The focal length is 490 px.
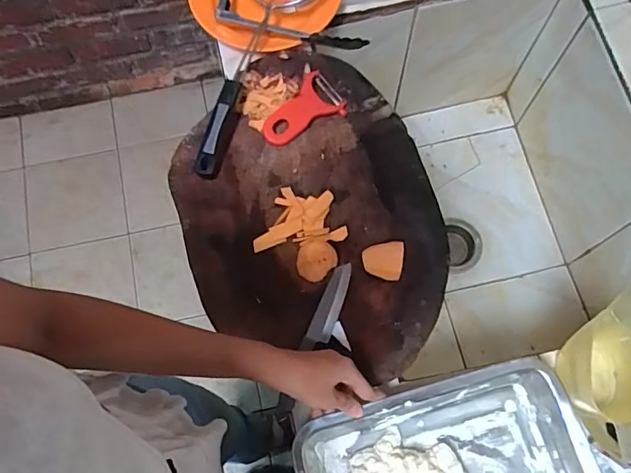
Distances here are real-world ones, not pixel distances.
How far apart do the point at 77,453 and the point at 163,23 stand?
138.6 cm

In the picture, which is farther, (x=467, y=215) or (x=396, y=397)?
(x=467, y=215)

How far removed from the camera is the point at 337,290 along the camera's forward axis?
57.4 centimetres

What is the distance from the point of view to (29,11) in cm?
127.1

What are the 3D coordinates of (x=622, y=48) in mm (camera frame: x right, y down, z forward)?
(428, -256, 729)

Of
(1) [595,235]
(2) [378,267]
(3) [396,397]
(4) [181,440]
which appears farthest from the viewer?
(1) [595,235]

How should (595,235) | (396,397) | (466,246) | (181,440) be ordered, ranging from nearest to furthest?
(181,440), (396,397), (595,235), (466,246)

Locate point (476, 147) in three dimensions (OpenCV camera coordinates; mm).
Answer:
(315, -167, 996)

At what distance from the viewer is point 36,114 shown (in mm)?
1548

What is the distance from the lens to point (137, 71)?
60.06 inches

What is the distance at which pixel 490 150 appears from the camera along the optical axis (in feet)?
3.251

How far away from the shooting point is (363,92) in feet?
2.251

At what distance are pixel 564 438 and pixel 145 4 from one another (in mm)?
1348

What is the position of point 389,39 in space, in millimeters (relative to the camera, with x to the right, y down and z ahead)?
(114, -298, 807)

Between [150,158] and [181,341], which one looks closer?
[181,341]

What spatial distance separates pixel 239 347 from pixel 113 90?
1.362 metres

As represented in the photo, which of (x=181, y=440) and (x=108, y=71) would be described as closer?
(x=181, y=440)

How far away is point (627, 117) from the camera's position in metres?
0.716

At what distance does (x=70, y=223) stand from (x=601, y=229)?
1341 mm

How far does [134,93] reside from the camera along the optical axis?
160.2 cm

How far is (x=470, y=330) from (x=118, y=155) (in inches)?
46.19

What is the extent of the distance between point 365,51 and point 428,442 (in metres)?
0.584

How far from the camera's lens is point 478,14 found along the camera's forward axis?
816 millimetres
